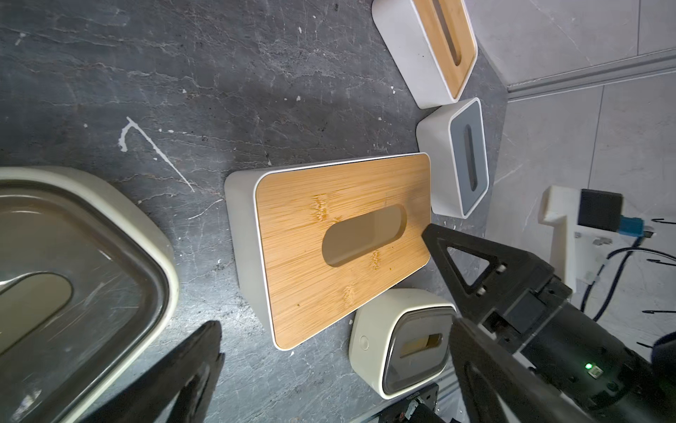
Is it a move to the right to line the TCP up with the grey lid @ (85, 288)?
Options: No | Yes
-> No
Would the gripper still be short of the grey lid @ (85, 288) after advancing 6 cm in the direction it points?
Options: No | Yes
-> No
